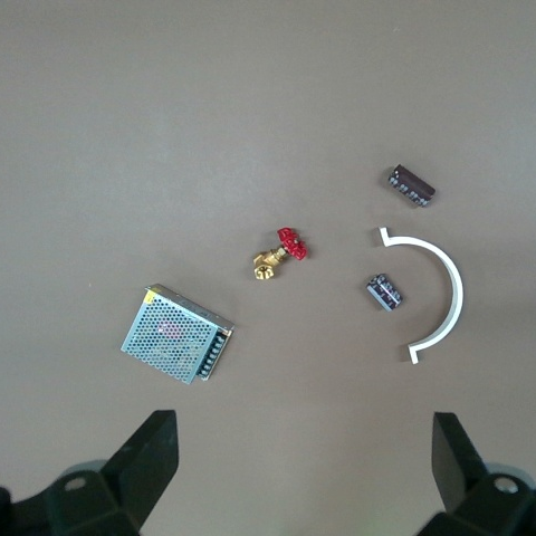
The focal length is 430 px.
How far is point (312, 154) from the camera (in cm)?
60.0
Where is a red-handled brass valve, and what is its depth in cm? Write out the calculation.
Pixel: (292, 246)
Edges: (254, 265), (299, 239)
Span in pixels = sqrt((299 - 254)^2 + (265 - 239)^2) = 52 px
True span ≈ 7.4 cm
Depth = focal length * true span / span in pixels = 430 * 7.4 / 52 = 61.2 cm
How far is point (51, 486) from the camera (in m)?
0.103
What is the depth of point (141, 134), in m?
0.601
